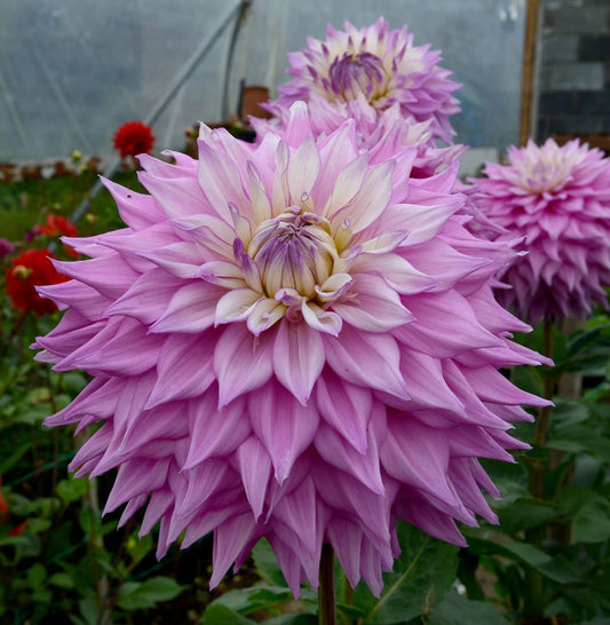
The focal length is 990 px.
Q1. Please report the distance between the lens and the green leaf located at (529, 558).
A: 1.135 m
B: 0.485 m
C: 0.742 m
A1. C

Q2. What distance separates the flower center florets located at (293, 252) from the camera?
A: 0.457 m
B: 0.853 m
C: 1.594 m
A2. A

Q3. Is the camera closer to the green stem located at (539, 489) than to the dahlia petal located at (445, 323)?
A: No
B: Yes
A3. A

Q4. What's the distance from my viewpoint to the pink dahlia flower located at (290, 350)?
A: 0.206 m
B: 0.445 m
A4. B

